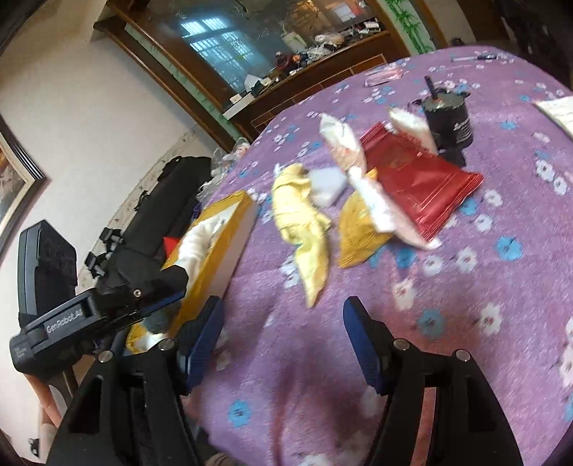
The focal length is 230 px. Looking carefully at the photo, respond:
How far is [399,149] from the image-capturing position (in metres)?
0.208

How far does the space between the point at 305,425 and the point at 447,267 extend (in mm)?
150

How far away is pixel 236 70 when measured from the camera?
4.279 ft

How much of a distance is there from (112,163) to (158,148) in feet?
1.302

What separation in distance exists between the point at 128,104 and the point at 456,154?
1949 mm

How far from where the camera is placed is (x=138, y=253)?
104.5 cm

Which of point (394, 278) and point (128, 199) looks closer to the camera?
point (394, 278)

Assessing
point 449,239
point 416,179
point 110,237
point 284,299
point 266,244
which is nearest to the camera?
point 449,239

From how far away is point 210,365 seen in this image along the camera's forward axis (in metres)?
0.205

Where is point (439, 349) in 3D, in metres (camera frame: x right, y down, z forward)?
(0.095, 0.071, 0.103)

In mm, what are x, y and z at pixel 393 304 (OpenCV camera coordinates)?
(76, 50, 144)

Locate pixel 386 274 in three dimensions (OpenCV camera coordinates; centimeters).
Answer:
(7.8, 3.2, 16.3)

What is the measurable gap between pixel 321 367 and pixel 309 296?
64 mm

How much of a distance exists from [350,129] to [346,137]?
22 millimetres

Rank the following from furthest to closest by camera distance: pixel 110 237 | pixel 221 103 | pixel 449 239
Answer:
pixel 221 103 → pixel 110 237 → pixel 449 239

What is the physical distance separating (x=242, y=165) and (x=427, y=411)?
2.017 feet

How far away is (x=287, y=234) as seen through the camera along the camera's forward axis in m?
0.242

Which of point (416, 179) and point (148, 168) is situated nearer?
point (416, 179)

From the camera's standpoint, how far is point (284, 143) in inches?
20.56

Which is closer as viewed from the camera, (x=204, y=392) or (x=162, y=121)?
(x=204, y=392)

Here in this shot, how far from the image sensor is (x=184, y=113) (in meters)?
1.620

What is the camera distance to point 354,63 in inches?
34.97

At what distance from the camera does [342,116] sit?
424mm
